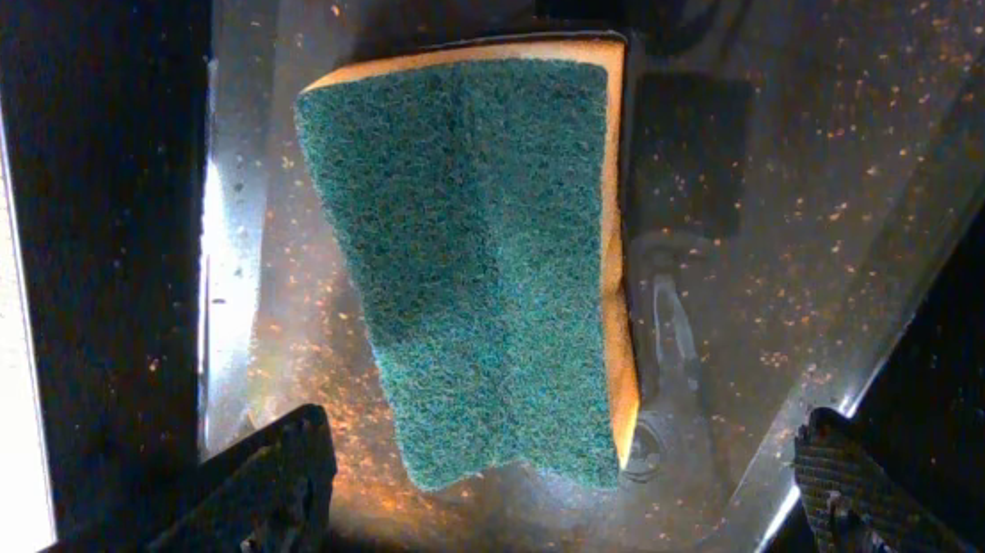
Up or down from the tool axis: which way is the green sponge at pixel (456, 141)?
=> up
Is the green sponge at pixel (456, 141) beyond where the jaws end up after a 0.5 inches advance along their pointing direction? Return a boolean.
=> true
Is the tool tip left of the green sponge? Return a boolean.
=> false
